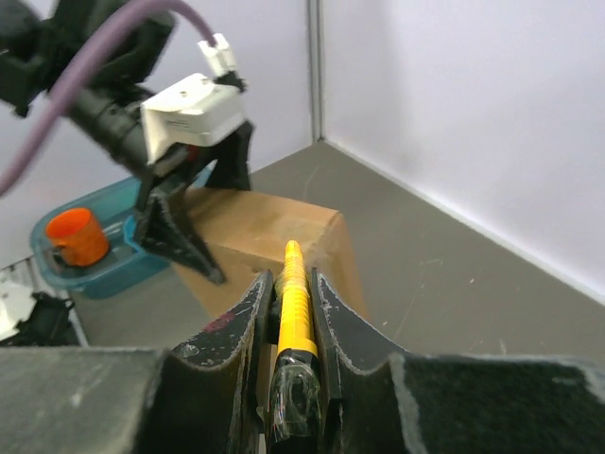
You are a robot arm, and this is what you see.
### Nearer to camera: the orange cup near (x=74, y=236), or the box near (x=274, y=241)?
box

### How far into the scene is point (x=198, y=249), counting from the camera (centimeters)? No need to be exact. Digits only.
30

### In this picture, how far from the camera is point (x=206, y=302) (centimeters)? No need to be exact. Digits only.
39

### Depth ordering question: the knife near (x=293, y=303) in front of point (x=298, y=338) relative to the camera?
No.

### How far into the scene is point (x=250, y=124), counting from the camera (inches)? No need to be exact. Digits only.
12

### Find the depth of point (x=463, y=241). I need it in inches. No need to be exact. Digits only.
29

